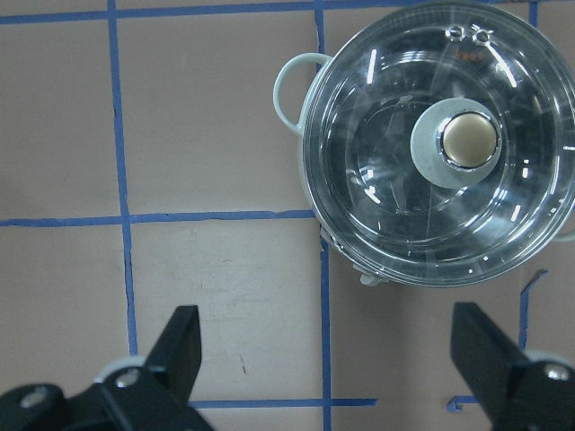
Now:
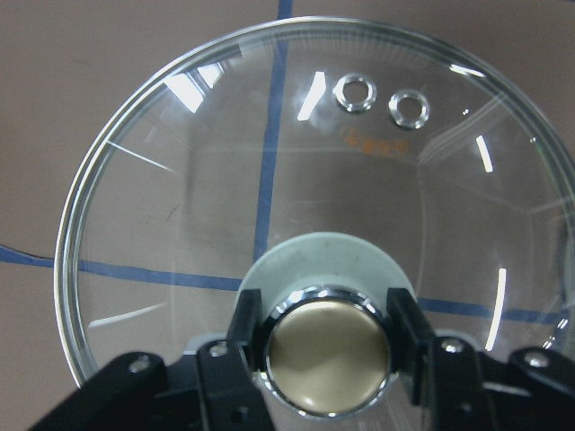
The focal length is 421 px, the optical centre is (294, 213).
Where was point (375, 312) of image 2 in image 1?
moved
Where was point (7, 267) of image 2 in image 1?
out of view
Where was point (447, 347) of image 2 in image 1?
on the gripper
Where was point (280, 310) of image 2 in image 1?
moved
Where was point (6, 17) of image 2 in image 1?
out of view
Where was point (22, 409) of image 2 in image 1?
out of view
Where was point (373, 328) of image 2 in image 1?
moved
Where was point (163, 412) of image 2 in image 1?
on the gripper
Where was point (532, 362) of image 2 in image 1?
on the gripper
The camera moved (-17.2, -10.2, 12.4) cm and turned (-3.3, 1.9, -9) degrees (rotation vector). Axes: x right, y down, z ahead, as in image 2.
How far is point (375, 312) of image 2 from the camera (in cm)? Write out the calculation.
In image 1: it moved, so can't triangulate
Estimated depth ≈ 12.7 cm
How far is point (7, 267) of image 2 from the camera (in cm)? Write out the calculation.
In image 1: out of view, so can't triangulate
Estimated depth ≈ 36.9 cm
